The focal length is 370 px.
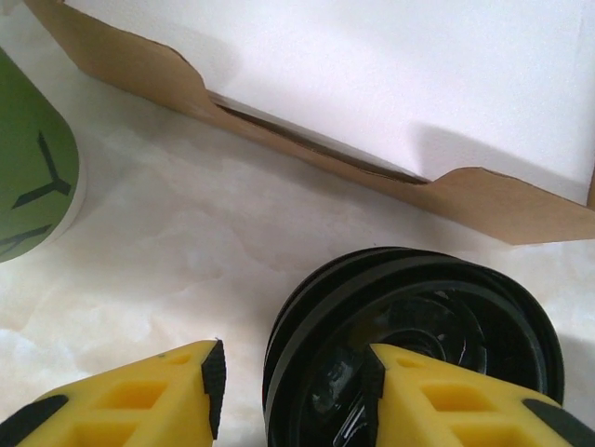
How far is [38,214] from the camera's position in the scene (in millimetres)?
115

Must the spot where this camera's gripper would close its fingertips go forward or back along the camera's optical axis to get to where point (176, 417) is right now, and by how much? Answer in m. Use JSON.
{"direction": "back", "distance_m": 0.034}

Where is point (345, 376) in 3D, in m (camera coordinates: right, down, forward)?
(0.016, 0.044, 0.106)

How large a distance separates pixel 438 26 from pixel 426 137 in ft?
0.147

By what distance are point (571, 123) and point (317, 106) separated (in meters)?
0.098

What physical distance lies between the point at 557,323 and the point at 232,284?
146 mm

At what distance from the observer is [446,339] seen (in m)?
0.116

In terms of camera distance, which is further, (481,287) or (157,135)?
(157,135)

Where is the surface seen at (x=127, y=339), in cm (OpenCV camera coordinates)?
(-6.3, 4.4, 14.0)

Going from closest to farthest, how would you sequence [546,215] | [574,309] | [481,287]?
[481,287] → [546,215] → [574,309]

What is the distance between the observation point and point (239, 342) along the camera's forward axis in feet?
0.476

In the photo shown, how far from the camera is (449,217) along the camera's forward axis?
0.514 feet

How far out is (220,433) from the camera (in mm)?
140

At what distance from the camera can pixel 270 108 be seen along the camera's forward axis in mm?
127

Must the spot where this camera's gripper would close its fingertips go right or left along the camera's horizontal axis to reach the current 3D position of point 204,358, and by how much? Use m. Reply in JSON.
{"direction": "left", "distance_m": 0.020}

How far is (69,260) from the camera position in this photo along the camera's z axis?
14.1cm

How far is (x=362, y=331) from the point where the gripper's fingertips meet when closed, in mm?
23

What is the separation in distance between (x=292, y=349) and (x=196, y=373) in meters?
0.031

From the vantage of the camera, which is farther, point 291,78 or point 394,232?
point 394,232

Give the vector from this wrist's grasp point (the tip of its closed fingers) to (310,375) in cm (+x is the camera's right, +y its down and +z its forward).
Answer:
(0.4, 0.5, 0.1)

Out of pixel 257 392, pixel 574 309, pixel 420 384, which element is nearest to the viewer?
pixel 420 384

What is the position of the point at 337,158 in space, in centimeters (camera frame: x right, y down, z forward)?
(1.7, -2.6, 13.9)

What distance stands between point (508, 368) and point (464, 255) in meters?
0.059

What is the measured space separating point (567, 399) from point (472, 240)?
0.081 metres

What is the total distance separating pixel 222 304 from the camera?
146 mm

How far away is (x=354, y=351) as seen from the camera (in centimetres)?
10.5

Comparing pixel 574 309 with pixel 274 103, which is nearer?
pixel 274 103
